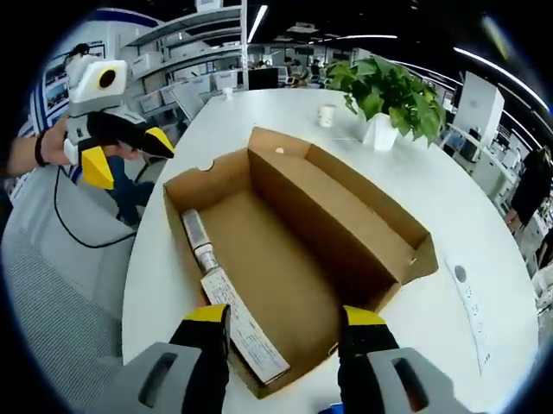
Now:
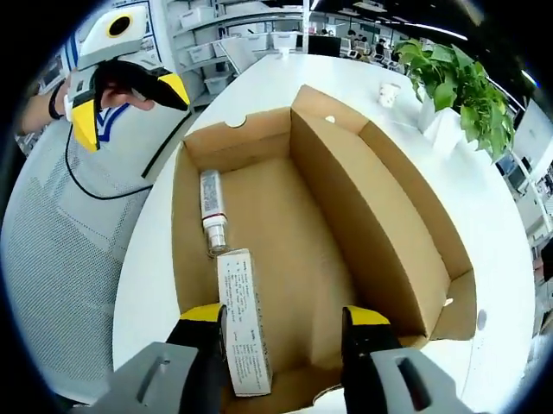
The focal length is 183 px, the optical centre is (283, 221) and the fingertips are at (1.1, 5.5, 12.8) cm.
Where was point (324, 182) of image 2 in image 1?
[286, 201]
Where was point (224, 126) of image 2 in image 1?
[196, 171]
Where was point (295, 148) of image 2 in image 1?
[256, 180]
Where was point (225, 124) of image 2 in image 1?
[198, 169]
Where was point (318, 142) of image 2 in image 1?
[275, 172]
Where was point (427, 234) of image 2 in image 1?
[385, 224]
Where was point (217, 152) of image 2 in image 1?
[193, 193]
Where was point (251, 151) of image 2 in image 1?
[220, 188]
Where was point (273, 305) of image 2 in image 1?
[260, 309]
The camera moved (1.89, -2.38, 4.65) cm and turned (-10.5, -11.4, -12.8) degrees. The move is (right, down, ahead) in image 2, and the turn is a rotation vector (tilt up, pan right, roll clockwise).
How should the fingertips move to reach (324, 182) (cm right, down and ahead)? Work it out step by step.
Same point in image 1: (286, 201)
Lens distortion: too large to triangulate
Depth by eye ≈ 19.8 cm
Right of the camera ≈ 4.6 cm
Down from the camera ≈ -4.4 cm
From the fingertips = (right, down, depth) - fingertips = (4.6, -4.4, 19.8) - (1.1, 5.5, 12.8) = (3.5, -9.9, 7.0) cm
If I closed now, would that point be between the fingertips? no
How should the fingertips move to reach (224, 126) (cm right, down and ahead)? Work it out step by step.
Same point in image 1: (196, 171)
Lens distortion: significant, but it mostly cancels in the depth
Without the rotation = (196, 171) rotated by (10.5, 11.4, 12.8) degrees = (249, 123)
Parallax in x = 249 - 224 = 25 px
Pixels from centre = 249 - 283 = -34 px
Depth = (focal length * move right - pixels from centre * move ahead) / parallax = (183 * 1.89 - (-34) * 4.65) / 25 = (345.87 - (-158.1)) / 25 = 503.97 / 25 = 20.2 cm
Right of the camera ≈ -7.6 cm
Down from the camera ≈ -12.2 cm
From the fingertips = (right, down, depth) - fingertips = (-7.6, -12.2, 20.2) - (1.1, 5.5, 12.8) = (-8.7, -17.7, 7.4) cm
If I closed now, would that point be between the fingertips? no
